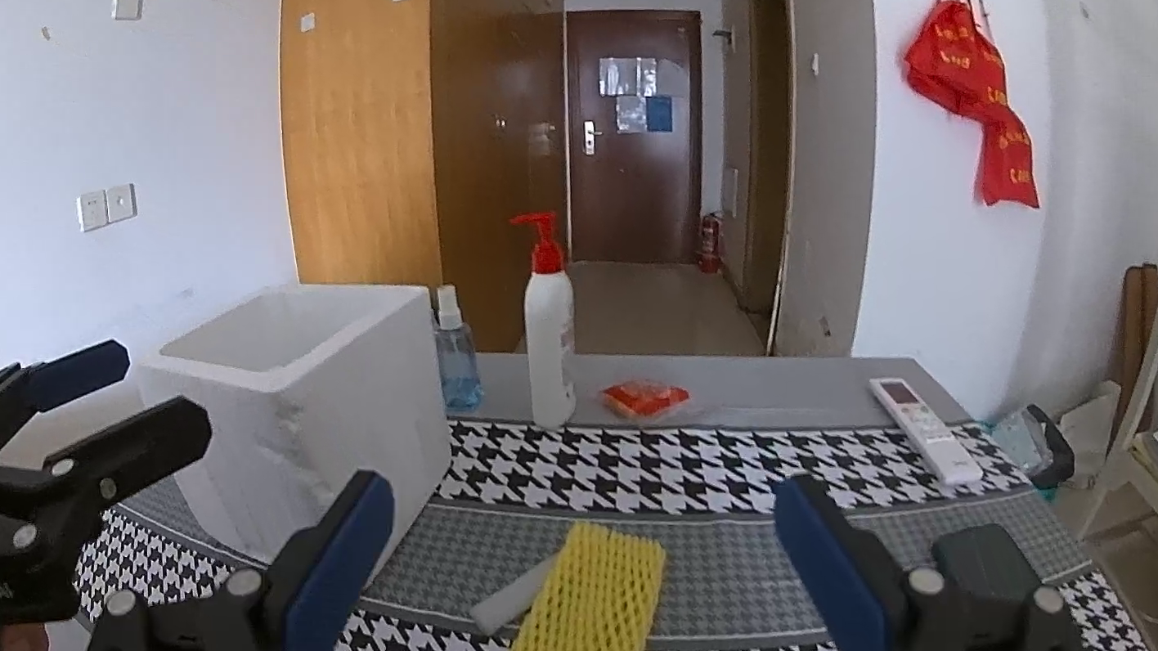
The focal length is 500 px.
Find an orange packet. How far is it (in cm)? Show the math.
Pixel: (646, 398)
Opposite edges: (600, 397), (686, 402)
Size in the image = √((686 - 600)² + (402 - 397)²) = 86 px
Actual size ≈ 8.6 cm
Distance = focal length × actual size / size in the image = 500 × 8.6 / 86 = 50.0 cm
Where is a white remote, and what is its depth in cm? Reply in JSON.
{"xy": [922, 431], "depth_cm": 39.6}
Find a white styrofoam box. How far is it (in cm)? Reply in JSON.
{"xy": [297, 402], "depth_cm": 22.5}
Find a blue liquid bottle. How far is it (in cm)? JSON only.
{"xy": [456, 353], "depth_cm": 49.5}
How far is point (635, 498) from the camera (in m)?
0.381
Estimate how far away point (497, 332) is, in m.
2.158
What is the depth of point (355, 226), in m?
1.508
